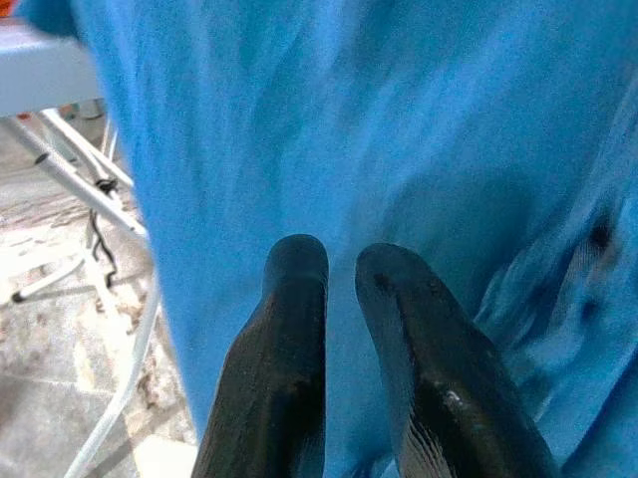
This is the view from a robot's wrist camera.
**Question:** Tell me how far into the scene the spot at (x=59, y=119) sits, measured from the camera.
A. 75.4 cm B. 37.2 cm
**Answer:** A

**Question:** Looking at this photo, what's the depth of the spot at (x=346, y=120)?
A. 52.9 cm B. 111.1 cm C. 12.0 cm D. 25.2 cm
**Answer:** C

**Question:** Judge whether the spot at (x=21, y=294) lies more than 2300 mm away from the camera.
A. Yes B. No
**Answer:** B

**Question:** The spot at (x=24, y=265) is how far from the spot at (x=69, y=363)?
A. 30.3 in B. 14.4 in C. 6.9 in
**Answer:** B

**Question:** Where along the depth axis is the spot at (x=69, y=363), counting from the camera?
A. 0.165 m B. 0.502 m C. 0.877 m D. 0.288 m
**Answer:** C

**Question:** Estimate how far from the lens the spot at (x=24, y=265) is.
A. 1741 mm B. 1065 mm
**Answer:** B

